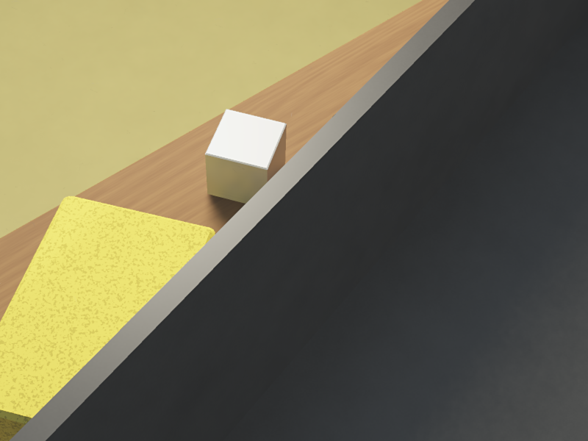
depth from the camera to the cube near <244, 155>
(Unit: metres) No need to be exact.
Roughly 0.47 m.
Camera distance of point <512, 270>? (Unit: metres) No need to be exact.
The depth is 0.47 m.
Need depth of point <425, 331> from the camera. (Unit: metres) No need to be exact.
Its depth is about 0.45 m.
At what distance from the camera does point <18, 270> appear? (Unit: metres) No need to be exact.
About 0.46 m from the camera.
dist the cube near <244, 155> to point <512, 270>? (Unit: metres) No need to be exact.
0.13 m
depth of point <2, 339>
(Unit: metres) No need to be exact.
0.39 m or so.
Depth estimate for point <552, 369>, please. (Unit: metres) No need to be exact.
The depth is 0.44 m.
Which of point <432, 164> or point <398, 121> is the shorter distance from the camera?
Going with point <398, 121>.
